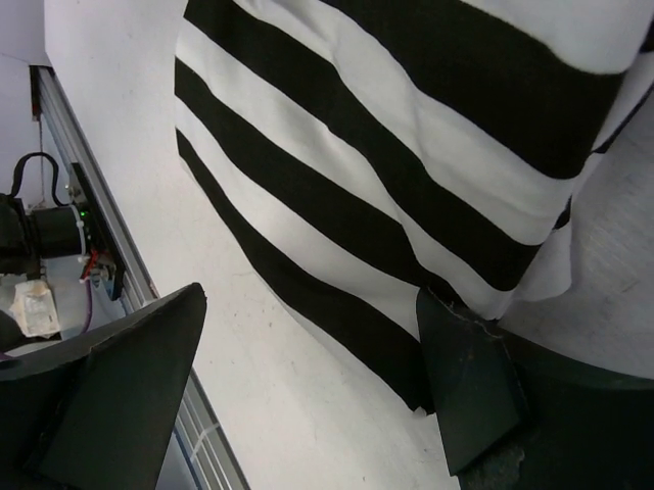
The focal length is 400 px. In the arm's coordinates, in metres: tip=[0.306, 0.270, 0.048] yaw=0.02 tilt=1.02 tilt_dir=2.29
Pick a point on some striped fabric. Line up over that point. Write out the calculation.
Striped fabric: at (384, 148)
Going straight down, the gripper lands at: (340, 287)
Error right in the image ≈ 0.024 m
Error up in the image ≈ 0.054 m
Image right, in the arm's axes = (cos(yaw), sin(yaw)) = (cos(0.02), sin(0.02)) = (1.000, 0.020)
Image up, in the arm's axes = (-sin(yaw), cos(yaw)) = (-0.020, 1.000)
Move = error right * image right + error up * image up = 0.024 * (1.000, 0.020) + 0.054 * (-0.020, 1.000) = (0.023, 0.054) m
New position = tip + move = (0.306, 0.270) + (0.023, 0.054) = (0.329, 0.324) m
Distance to move = sqrt(0.023^2 + 0.054^2) = 0.059 m
Already lined up (within 0.02 m)? 0.059 >= 0.02, so no
